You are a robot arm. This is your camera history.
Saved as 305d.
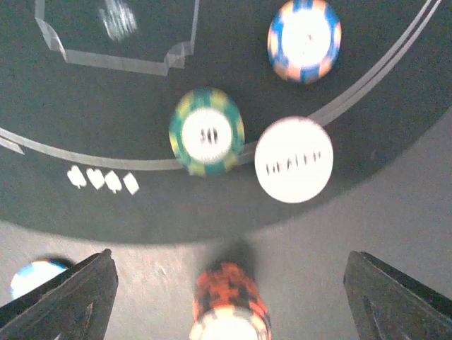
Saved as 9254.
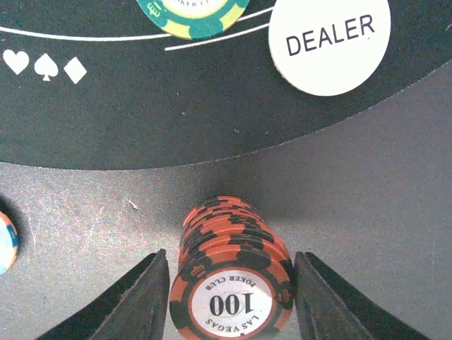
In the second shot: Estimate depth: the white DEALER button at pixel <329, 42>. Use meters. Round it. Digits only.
0.10
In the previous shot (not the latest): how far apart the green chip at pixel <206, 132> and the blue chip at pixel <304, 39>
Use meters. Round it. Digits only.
0.08
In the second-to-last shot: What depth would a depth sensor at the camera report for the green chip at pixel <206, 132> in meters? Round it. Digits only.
0.15
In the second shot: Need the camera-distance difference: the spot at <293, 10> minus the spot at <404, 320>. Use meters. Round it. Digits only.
-0.05
